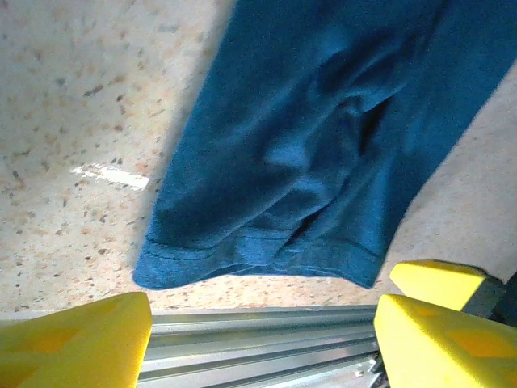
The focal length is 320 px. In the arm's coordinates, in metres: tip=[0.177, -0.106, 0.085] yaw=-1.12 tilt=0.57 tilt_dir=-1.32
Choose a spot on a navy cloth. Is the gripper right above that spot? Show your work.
Navy cloth: pixel (333, 105)
Going straight down, the gripper lands at: (184, 202)
Gap right in the image ≈ 0.074 m
Gap up in the image ≈ 0.034 m
Image right, in the arm's axes = (cos(yaw), sin(yaw)) = (cos(-1.12), sin(-1.12)) = (0.436, -0.900)
Image up, in the arm's axes = (-sin(yaw), cos(yaw)) = (0.900, 0.436)
Move = gap right × image right + gap up × image up = 0.074 × (0.436, -0.900) + 0.034 × (0.900, 0.436) = (0.063, -0.052) m
Goal = tip + move = (0.177, -0.106) + (0.063, -0.052) = (0.240, -0.158) m
Distance to move = √(0.063² + (-0.052)²) = 0.082 m
Lined up (within 0.02 m)? 0.082 ≥ 0.02, so no
